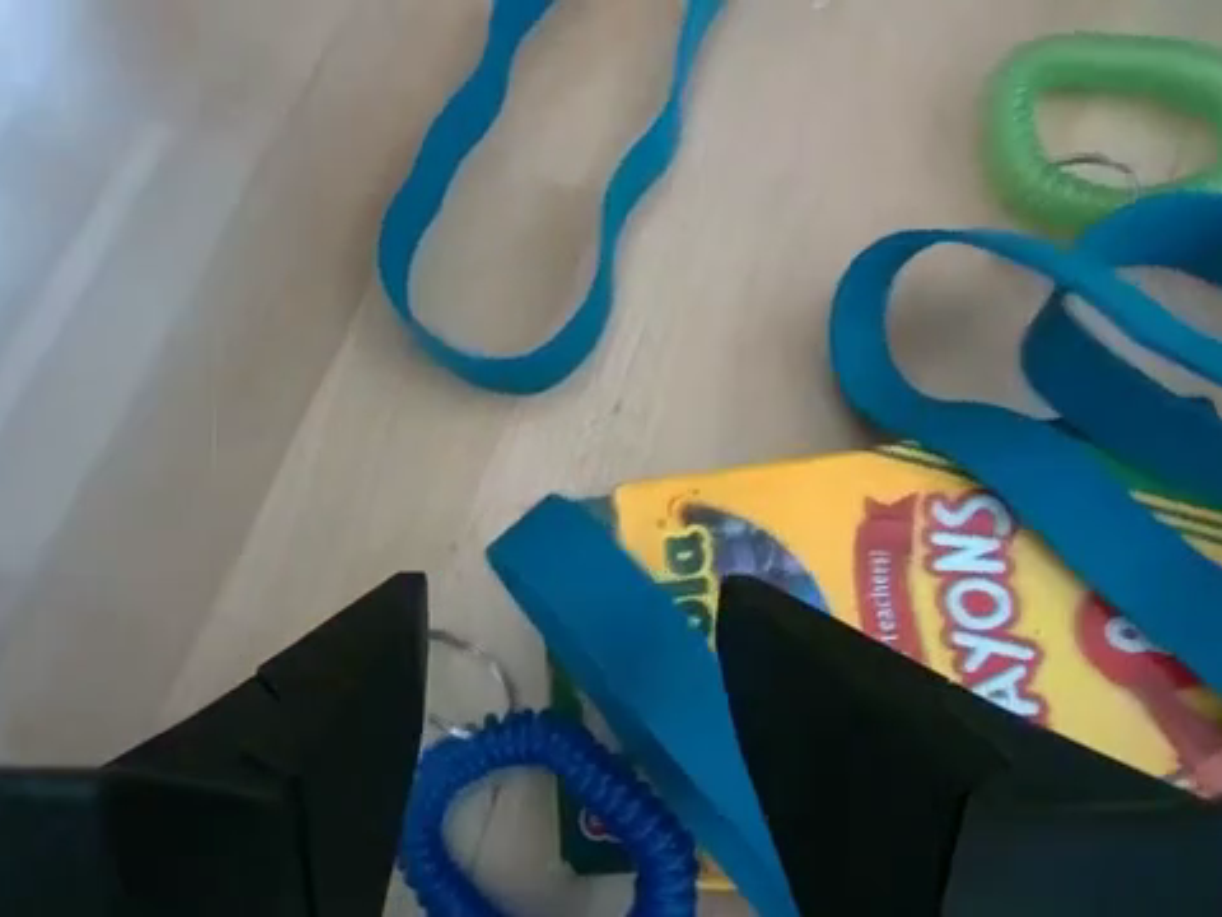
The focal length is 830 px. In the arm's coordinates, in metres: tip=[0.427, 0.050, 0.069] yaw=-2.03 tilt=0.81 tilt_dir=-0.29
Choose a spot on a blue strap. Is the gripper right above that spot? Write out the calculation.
Blue strap: pixel (625, 650)
Going straight down, the gripper lands at: (583, 656)
Error right in the picture ≈ 0.007 m
Error up in the picture ≈ 0.001 m
Picture right, in the arm's axes = (cos(yaw), sin(yaw)) = (cos(-2.03), sin(-2.03)) = (-0.443, -0.896)
Picture up, in the arm's axes = (-sin(yaw), cos(yaw)) = (0.896, -0.443)
Move = error right × picture right + error up × picture up = 0.007 × (-0.443, -0.896) + 0.001 × (0.896, -0.443) = (-0.002, -0.007) m
Target = tip + move = (0.427, 0.050) + (-0.002, -0.007) = (0.425, 0.043) m
Length of the move = √((-0.002)² + (-0.007)²) = 0.007 m
Lined up (within 0.02 m)? 0.007 < 0.02, so yes
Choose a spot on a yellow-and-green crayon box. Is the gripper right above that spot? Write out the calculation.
Yellow-and-green crayon box: pixel (892, 612)
Going straight down, the gripper lands at: (583, 656)
Error right in the picture ≈ 0.052 m
Error up in the picture ≈ 0.008 m
Picture right, in the arm's axes = (cos(yaw), sin(yaw)) = (cos(-2.03), sin(-2.03)) = (-0.443, -0.896)
Picture up, in the arm's axes = (-sin(yaw), cos(yaw)) = (0.896, -0.443)
Move = error right × picture right + error up × picture up = 0.052 × (-0.443, -0.896) + 0.008 × (0.896, -0.443) = (-0.016, -0.050) m
Target = tip + move = (0.427, 0.050) + (-0.016, -0.050) = (0.411, 0.000) m
Length of the move = √((-0.016)² + (-0.050)²) = 0.052 m
Lined up (within 0.02 m)? 0.052 ≥ 0.02, so no
